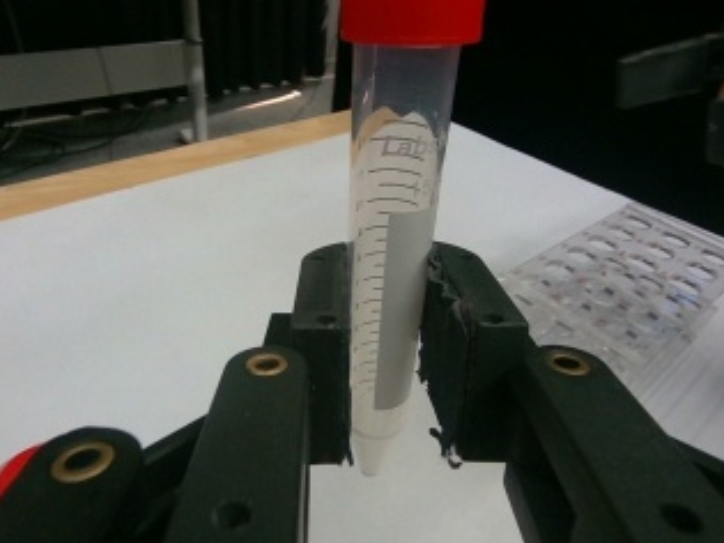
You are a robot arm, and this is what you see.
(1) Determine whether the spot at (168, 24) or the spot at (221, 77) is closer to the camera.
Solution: spot at (168, 24)
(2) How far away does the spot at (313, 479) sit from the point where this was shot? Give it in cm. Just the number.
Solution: 24
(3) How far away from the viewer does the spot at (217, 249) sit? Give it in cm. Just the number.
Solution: 37
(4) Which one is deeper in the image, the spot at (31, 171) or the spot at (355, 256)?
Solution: spot at (31, 171)
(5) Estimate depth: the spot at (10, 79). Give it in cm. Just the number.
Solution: 141
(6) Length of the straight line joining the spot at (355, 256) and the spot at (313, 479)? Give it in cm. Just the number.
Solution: 19
